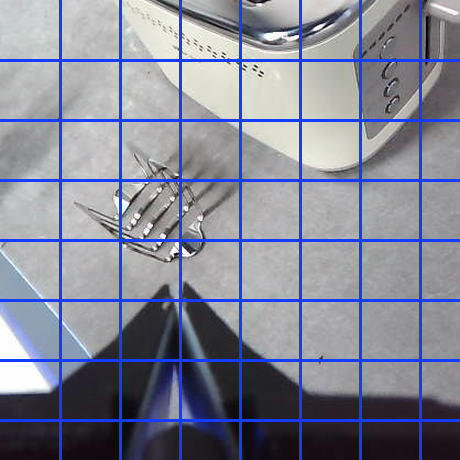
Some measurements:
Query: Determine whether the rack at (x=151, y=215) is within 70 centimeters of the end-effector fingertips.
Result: Yep.
